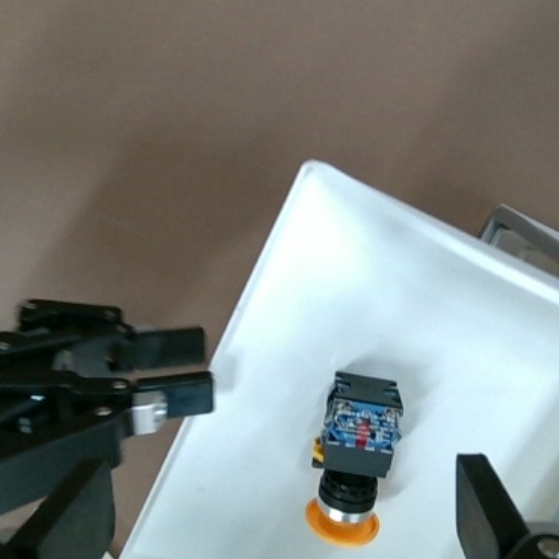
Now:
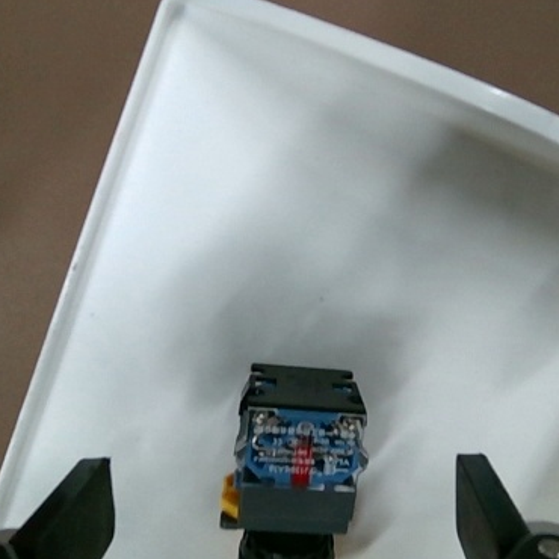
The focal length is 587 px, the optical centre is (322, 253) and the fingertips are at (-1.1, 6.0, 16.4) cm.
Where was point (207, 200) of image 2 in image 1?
[318, 271]
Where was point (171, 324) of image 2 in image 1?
[289, 342]
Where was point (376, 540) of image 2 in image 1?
[405, 489]
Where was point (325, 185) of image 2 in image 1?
[390, 267]
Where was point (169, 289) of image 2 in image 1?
[290, 321]
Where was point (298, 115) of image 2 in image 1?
[373, 228]
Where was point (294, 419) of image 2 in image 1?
[360, 408]
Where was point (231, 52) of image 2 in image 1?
[341, 192]
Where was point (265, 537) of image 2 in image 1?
[336, 474]
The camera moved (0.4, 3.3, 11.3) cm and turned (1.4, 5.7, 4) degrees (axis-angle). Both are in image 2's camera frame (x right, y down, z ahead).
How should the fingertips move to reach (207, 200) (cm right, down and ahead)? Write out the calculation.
Same point in image 1: (318, 271)
Lens distortion: small
Without the rotation = (318, 271) rotated by (-1.4, -5.7, -4) degrees = (261, 288)
Disparity in y = 288 − 200 = 88 px
Pixels from centre = 288 − 253 = 35 px
Depth = (focal length × move down − pixels from centre × move ahead) ÷ disparity = (587 × 3.3 − 35 × 11.3) ÷ 88 = (1937.1 − 395.5) ÷ 88 = 1541.6 ÷ 88 = 17.5 cm
Right of the camera = (x − centre x) × depth ÷ focal length = (207 − 322) × 17.5 ÷ 587 = -3.4 cm
Down from the camera = (y − centre y) × depth ÷ focal length = (200 − 253) × 17.5 ÷ 587 = -1.6 cm
From the fingertips = (right, down, depth) − fingertips = (-3.4, -1.6, 17.5) − (-1.1, 6.0, 16.4) = (-2.3, -7.6, 1.1) cm
Would the fingertips close on that exact spot? no
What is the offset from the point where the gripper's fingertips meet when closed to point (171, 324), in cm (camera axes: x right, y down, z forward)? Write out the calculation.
Same point in image 1: (289, 342)
Lens distortion: small
Without the rotation = (289, 342) rotated by (-1.4, -5.7, -4) degrees = (237, 362)
Disparity in x = 237 − 171 = 66 px
Pixels from centre = 237 − 322 = -85 px
Depth = (focal length × move right − pixels from centre × move ahead) ÷ disparity = (587 × 0.4 − (-85) × 11.3) ÷ 66 = (234.8 − (-960.5)) ÷ 66 = 1195.3 ÷ 66 = 18.1 cm
Right of the camera = (x − centre x) × depth ÷ focal length = (171 − 322) × 18.1 ÷ 587 = -4.7 cm
Down from the camera = (y − centre y) × depth ÷ focal length = (324 − 253) × 18.1 ÷ 587 = 2.2 cm
From the fingertips = (right, down, depth) − fingertips = (-4.7, 2.2, 18.1) − (-1.1, 6.0, 16.4) = (-3.6, -3.8, 1.7) cm
Would the fingertips close on that exact spot? no
